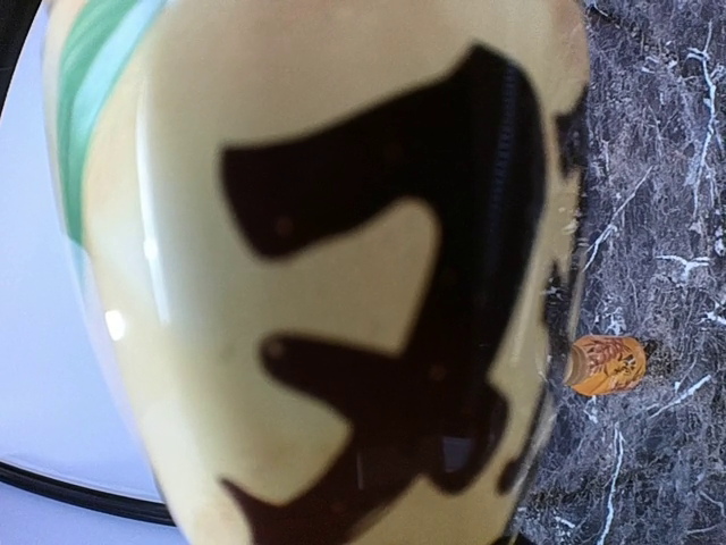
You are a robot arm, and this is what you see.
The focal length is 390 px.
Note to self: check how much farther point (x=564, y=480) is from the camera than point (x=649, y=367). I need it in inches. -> Roughly 3.3 inches.
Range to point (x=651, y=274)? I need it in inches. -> 13.5 inches from the camera.
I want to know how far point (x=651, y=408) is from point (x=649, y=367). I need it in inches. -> approx 1.8 inches
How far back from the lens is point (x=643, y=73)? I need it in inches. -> It's 13.7 inches away.
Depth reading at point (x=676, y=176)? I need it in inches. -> Estimated at 12.3 inches.
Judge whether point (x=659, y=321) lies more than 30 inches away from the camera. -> Nope
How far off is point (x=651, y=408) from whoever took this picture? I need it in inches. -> Approximately 12.3 inches.
